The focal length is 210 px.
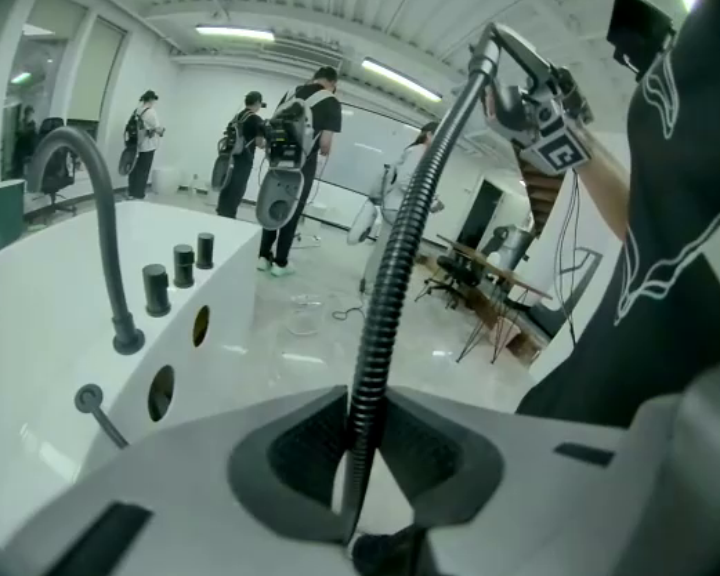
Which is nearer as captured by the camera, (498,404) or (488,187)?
(498,404)

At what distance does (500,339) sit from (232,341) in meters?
2.164

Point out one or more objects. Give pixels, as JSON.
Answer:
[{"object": "hose", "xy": [386, 290]}]

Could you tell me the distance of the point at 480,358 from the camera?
1.511 meters

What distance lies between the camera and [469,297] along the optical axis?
2437 mm

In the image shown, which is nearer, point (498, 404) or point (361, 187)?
point (498, 404)

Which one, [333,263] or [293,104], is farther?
[333,263]

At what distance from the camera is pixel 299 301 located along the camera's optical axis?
140.1 centimetres

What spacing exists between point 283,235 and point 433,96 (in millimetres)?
2645

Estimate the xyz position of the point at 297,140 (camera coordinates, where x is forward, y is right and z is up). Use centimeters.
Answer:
(107.3, -37.8, 89.5)

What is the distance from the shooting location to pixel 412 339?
4.824ft

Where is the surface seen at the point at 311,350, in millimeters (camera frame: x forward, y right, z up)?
(1061, -255, -329)

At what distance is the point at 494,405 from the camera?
1078 mm

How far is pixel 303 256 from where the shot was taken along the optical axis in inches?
83.17

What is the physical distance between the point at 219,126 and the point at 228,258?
12.641 ft

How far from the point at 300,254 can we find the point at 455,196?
3.472m

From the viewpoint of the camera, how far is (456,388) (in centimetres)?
113.9

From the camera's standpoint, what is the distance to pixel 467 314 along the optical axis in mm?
2214
